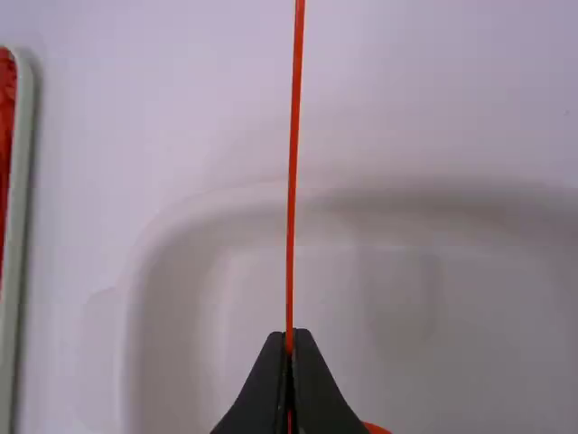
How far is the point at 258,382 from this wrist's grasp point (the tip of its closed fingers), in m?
0.030

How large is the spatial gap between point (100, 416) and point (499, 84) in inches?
10.54

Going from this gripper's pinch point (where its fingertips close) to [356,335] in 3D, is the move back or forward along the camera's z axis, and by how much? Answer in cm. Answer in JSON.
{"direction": "forward", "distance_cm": 6.1}

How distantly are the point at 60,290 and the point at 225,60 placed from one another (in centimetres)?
17.6

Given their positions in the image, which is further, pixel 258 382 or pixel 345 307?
pixel 345 307

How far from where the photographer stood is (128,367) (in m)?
0.152

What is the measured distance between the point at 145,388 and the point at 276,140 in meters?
0.131

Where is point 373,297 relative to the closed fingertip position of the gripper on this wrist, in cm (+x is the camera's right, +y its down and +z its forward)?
(3.6, -0.2, 6.0)

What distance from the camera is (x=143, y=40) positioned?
0.220 metres

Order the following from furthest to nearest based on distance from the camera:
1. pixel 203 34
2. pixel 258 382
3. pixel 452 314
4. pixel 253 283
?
pixel 203 34 → pixel 253 283 → pixel 452 314 → pixel 258 382

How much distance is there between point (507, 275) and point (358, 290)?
59mm

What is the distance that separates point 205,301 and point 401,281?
95 mm

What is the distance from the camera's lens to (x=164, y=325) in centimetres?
16.3

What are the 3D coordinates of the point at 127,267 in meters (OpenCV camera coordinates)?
(-0.071, 0.020, 0.154)

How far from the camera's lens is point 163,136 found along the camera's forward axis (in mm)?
207

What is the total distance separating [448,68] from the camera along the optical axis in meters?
0.155

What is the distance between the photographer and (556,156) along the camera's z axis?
0.451 feet

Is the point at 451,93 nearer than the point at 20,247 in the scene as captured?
Yes

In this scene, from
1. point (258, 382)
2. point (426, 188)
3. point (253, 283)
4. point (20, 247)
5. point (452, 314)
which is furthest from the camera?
point (20, 247)

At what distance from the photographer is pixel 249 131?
18.7 cm

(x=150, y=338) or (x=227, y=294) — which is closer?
(x=150, y=338)

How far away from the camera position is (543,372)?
130 millimetres

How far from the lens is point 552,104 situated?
140 mm

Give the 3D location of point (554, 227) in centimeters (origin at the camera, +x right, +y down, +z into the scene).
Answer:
(8.5, 0.2, 11.3)

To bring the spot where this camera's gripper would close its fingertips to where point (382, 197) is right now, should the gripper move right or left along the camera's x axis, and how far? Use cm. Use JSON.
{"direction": "right", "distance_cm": 3.3}

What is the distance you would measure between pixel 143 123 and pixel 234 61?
68mm

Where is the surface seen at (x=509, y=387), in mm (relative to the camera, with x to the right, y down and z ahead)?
(84, 63, 134)
